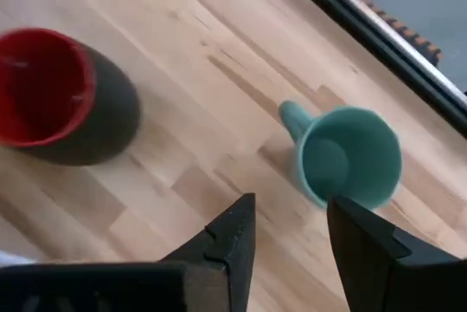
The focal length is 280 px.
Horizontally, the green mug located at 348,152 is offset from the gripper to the right.
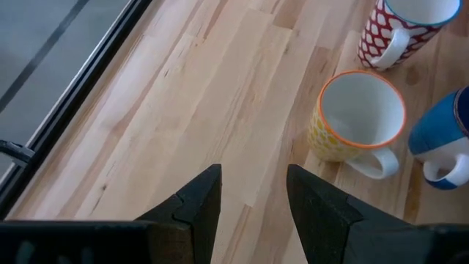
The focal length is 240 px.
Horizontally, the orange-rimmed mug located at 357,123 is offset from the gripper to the right.
